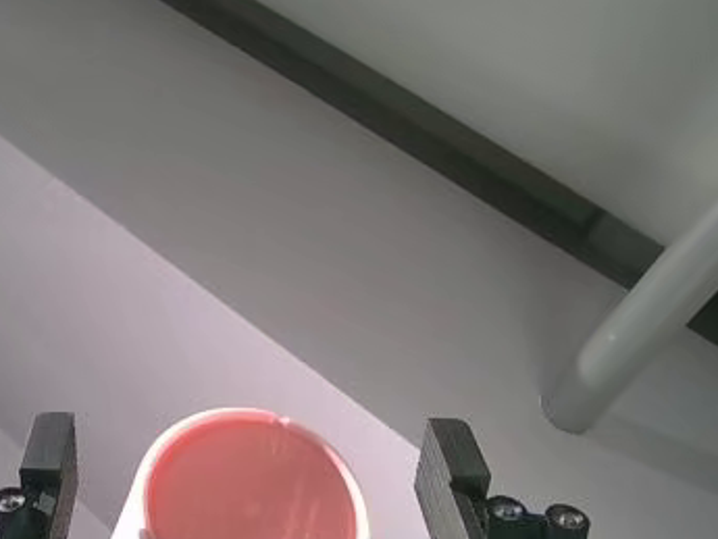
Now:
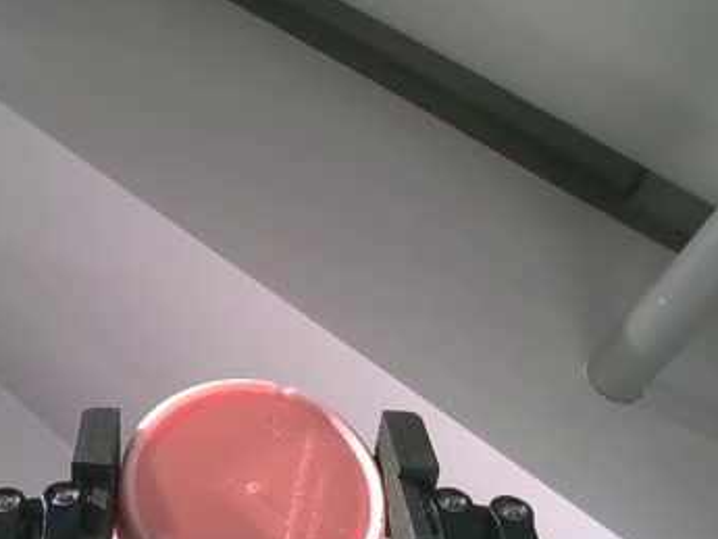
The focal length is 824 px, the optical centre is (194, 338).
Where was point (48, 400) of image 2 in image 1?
[16, 415]
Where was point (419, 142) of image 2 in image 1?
[388, 175]
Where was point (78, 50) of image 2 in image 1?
[59, 72]
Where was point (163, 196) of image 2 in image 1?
[139, 219]
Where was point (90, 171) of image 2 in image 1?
[68, 192]
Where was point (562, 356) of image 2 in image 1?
[520, 387]
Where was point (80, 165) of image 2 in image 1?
[58, 185]
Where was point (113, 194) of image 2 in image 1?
[90, 215]
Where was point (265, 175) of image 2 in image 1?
[239, 202]
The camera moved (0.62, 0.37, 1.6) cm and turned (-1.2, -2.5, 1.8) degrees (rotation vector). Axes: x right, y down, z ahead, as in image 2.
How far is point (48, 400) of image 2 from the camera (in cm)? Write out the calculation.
Match in image 1: (16, 415)
Lens distortion: small
With the camera's turn undone = (16, 415) rotated by (1.2, 2.5, -1.8) degrees = (56, 402)
Disparity in x = 56 - 48 = 8 px, too small to triangulate
Depth by eye ~ 112.6 cm
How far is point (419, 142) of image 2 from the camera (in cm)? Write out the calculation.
Match in image 1: (388, 175)
Lens distortion: small
With the camera's turn undone = (388, 175) rotated by (1.2, 2.5, -1.8) degrees = (422, 148)
Disparity in y = 148 - 142 = 6 px, too small to triangulate
Depth by eye ~ 87.3 cm
